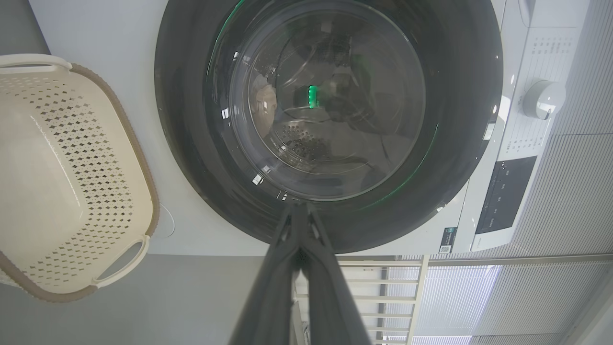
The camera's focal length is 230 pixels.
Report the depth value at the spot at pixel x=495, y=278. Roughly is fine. From the lens, the spot at pixel x=495, y=278 is about 81 cm away.
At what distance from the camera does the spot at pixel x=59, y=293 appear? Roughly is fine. The z-distance from the camera to the spot at pixel x=59, y=293 is 29 cm.
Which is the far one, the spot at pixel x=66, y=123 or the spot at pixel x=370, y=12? Of the spot at pixel x=66, y=123 and the spot at pixel x=370, y=12, the one farther from the camera is the spot at pixel x=66, y=123.
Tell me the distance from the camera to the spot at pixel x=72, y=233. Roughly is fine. Along the camera's viewing axis, the spot at pixel x=72, y=233 is 39 cm out.
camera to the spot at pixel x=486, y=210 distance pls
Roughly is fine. In camera coordinates, the spot at pixel x=486, y=210 has a depth of 45 cm.
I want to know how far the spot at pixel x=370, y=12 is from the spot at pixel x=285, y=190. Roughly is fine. The spot at pixel x=285, y=190 lies at a distance from the spot at pixel x=370, y=12 of about 31 cm.
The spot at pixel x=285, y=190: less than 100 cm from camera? yes
